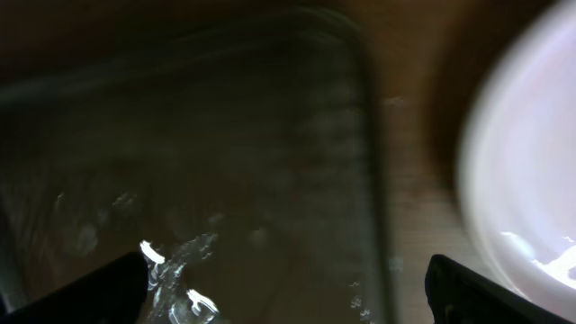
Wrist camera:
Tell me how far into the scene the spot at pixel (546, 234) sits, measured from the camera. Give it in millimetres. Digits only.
171
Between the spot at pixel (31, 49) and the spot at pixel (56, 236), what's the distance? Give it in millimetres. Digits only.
181
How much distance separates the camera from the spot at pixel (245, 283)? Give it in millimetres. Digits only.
240
